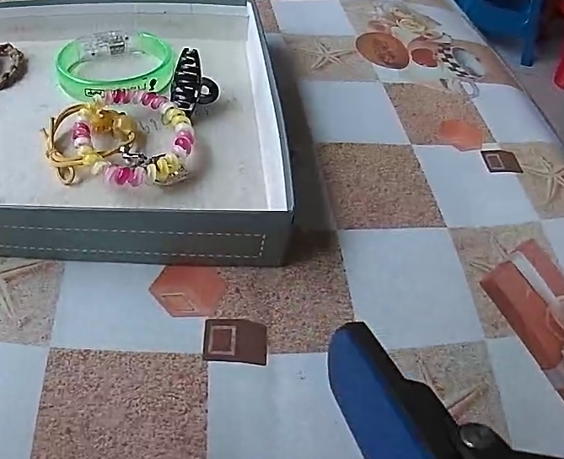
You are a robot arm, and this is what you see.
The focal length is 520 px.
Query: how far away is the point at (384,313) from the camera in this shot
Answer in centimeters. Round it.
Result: 23
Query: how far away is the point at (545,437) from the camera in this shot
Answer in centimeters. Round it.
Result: 19
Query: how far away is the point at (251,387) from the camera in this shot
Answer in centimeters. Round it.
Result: 19
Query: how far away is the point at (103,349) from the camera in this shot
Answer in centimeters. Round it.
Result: 19
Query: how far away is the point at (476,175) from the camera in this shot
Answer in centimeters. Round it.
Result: 30
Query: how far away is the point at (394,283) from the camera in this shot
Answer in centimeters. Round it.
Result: 24
